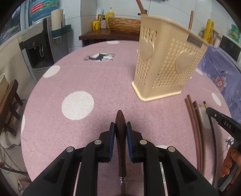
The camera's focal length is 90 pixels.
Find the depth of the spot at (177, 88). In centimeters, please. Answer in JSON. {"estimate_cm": 19.1}
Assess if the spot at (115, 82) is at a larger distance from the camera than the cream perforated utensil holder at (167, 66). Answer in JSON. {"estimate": true}
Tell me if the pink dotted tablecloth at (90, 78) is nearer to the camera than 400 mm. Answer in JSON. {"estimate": true}
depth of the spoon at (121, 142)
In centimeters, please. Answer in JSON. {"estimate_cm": 10.9}
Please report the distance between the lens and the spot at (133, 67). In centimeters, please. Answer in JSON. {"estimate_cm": 26.5}
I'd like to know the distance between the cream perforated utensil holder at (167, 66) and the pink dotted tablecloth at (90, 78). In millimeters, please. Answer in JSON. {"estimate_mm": 175}
